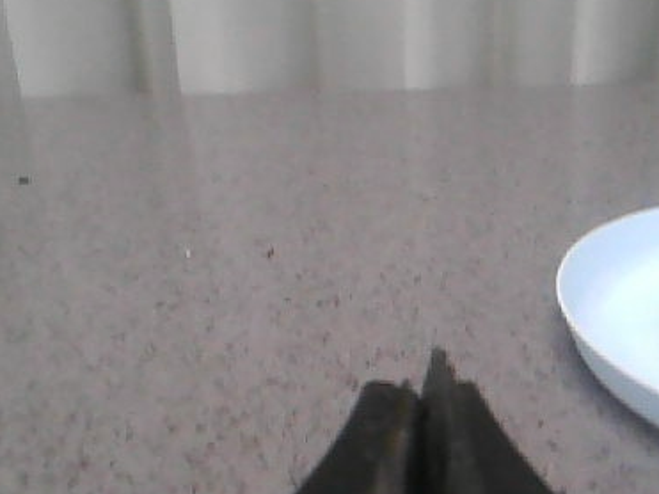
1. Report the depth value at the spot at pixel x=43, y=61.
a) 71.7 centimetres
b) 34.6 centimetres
a) 71.7 centimetres
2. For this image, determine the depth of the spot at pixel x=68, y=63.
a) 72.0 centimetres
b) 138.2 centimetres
a) 72.0 centimetres
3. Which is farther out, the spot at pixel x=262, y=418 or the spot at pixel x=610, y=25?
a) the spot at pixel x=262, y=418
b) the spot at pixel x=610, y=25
b) the spot at pixel x=610, y=25
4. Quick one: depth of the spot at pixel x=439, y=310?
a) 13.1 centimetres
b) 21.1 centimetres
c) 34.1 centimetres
c) 34.1 centimetres
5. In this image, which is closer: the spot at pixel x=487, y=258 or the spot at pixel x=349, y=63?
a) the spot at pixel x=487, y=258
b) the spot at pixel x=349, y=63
a) the spot at pixel x=487, y=258
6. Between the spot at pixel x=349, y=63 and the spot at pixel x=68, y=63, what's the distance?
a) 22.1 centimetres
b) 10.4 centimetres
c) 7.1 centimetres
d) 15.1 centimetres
a) 22.1 centimetres
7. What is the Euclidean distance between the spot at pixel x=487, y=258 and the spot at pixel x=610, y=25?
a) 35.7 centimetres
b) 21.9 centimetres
a) 35.7 centimetres
